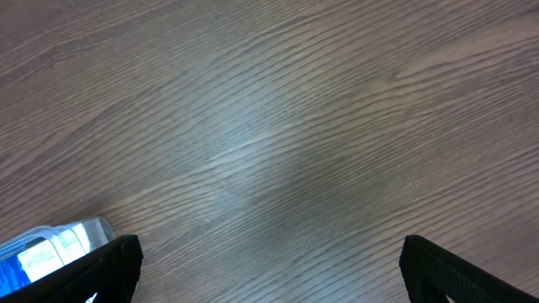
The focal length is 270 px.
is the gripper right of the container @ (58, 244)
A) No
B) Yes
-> B
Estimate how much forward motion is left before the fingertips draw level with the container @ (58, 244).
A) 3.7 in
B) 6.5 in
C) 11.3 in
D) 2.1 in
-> B
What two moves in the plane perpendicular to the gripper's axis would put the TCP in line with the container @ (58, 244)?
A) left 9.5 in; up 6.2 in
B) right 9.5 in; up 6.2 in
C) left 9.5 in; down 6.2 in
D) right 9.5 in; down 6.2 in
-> C
